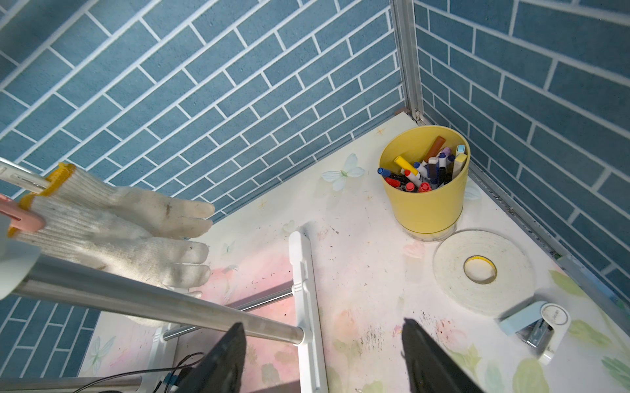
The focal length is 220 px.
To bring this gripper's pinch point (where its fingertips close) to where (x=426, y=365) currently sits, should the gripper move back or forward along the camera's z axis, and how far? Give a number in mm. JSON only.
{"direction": "back", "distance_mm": 22}

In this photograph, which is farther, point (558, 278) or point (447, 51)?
point (447, 51)

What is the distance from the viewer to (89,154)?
19.77 inches

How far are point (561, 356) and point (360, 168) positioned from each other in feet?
1.40

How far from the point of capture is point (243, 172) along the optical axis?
0.65 m

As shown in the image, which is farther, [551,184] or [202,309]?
[551,184]

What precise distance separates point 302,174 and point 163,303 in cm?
49.5

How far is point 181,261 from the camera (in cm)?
21.2

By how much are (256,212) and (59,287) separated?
518 mm

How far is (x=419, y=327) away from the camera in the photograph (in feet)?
0.28

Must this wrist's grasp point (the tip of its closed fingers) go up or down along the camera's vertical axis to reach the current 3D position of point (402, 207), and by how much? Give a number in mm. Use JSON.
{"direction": "up", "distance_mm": 45}

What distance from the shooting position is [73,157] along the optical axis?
19.54 inches

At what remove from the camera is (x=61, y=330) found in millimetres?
679

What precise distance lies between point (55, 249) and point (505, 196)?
0.62 m

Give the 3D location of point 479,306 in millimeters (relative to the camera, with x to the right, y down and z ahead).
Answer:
(232, 138, 317)

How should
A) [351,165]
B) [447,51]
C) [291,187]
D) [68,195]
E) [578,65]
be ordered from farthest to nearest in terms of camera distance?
[291,187], [351,165], [447,51], [578,65], [68,195]

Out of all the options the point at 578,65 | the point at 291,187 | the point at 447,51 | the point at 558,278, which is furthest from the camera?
the point at 291,187

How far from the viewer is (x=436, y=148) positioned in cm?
34.5

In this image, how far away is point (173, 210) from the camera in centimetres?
24.0

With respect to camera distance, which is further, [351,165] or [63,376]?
[63,376]

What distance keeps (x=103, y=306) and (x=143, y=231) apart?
2.94 inches

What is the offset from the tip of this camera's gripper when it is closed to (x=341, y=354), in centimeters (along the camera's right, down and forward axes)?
(3.8, 18.2, 27.0)

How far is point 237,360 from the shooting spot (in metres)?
0.09

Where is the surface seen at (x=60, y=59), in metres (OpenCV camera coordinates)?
(-0.450, -0.235, 0.386)

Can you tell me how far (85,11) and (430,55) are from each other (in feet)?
2.01

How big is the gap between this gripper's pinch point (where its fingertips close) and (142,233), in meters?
0.20

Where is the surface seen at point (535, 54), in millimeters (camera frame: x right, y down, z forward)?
(258, -166, 262)
